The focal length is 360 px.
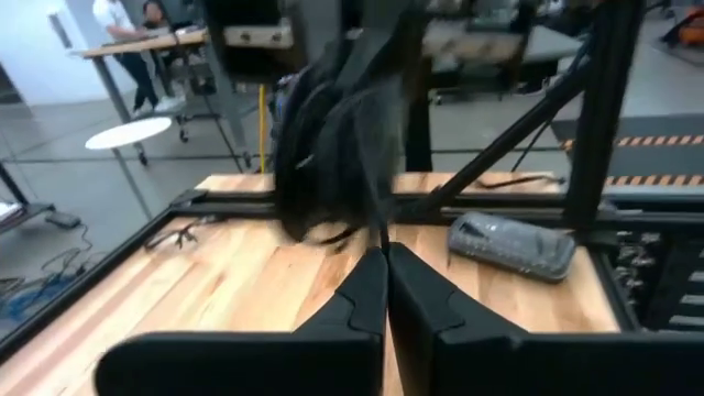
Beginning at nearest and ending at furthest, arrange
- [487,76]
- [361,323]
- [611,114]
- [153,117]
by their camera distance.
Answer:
1. [361,323]
2. [487,76]
3. [611,114]
4. [153,117]

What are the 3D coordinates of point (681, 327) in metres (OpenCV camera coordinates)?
(0.509, 0.197, 0.550)

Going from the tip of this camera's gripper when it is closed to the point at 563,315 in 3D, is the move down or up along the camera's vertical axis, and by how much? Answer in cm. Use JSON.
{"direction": "down", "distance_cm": 11.4}

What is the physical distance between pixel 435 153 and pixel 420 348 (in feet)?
8.531

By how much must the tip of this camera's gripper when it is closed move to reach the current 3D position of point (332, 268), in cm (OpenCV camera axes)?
(-4.3, 8.3, 43.0)

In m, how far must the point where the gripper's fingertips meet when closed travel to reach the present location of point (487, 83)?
0.133

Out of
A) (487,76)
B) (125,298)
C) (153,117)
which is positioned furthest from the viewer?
(153,117)

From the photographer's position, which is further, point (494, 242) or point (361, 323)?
point (494, 242)

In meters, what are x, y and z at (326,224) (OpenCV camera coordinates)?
(-0.010, 0.009, 0.130)

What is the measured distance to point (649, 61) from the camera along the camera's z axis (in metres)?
3.673

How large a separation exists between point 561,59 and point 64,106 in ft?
21.717

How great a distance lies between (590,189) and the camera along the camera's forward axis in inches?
19.40

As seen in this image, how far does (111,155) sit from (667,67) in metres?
5.667

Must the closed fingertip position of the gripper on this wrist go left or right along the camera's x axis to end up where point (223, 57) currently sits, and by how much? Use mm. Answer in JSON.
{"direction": "left", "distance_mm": 90}

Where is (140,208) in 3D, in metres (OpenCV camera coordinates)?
(-1.587, 0.053, 2.615)

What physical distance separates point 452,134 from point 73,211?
3.003m

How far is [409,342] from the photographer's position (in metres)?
0.079

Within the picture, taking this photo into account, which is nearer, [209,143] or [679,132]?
[679,132]

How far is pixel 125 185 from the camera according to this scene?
3010mm

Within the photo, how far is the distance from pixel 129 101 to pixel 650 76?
5052 mm

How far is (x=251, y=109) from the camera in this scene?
3.217 meters

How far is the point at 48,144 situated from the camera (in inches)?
158.50

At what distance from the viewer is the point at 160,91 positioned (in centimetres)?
359.6

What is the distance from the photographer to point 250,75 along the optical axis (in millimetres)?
218

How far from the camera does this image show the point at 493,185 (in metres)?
0.660

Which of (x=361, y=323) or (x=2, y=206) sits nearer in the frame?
(x=361, y=323)

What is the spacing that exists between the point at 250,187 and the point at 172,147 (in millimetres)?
3322
